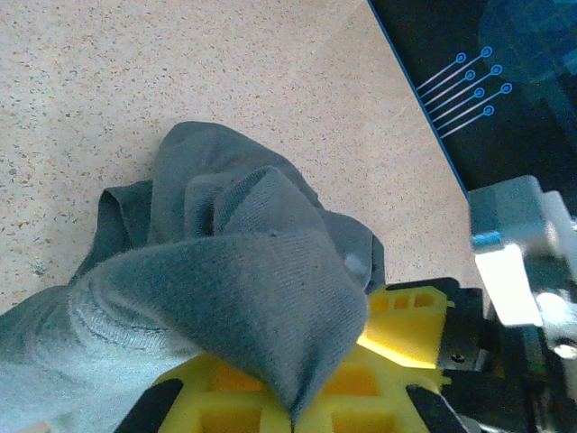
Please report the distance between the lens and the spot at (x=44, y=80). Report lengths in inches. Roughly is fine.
11

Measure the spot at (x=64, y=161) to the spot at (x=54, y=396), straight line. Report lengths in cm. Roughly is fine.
18

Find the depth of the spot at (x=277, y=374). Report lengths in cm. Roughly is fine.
6

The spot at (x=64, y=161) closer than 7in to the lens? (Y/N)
N

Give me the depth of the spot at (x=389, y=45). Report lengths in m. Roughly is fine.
0.69

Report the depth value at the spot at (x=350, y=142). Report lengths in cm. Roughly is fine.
49

